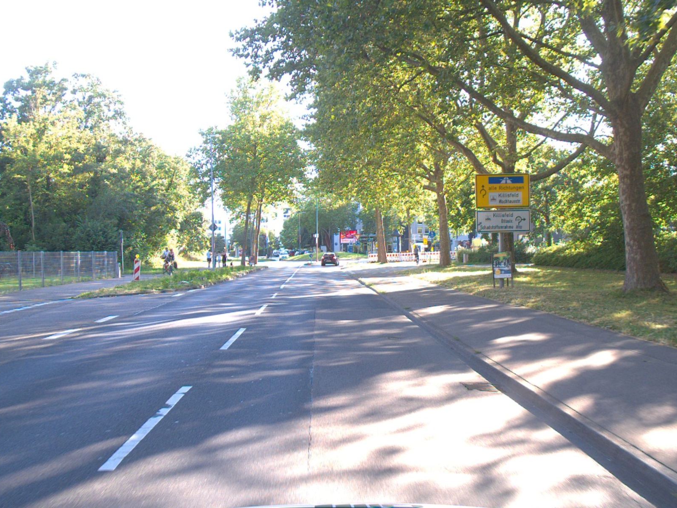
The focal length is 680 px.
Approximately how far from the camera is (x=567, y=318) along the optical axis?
46.8ft

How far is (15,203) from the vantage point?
166 feet

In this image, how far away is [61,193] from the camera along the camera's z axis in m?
57.6

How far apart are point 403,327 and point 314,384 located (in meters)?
6.68

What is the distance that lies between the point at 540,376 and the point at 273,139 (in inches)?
2138

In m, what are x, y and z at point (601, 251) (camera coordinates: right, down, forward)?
(14.97, -0.12, 39.04)

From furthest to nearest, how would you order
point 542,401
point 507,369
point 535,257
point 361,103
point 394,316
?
point 535,257 > point 361,103 > point 394,316 > point 507,369 > point 542,401

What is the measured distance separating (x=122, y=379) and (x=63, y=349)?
12.5ft

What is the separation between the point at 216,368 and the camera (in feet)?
28.7

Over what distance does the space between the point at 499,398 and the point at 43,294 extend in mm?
22469

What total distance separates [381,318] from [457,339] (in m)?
4.62

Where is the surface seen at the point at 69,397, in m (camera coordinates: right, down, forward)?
(-2.80, 1.42, 7.11)

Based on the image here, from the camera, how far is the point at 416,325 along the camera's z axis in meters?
14.7

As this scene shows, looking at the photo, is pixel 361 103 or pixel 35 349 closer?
pixel 35 349

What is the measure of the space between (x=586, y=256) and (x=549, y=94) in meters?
17.5

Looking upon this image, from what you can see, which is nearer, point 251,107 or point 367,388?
point 367,388

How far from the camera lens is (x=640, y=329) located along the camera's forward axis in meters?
11.8

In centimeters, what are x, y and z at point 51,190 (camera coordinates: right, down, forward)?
(-2384, -502, 5655)

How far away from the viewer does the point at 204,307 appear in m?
19.3

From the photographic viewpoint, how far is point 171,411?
637 cm

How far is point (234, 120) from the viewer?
62754 millimetres

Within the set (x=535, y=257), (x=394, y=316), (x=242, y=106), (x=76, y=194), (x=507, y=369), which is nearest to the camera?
(x=507, y=369)

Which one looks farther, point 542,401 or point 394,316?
point 394,316
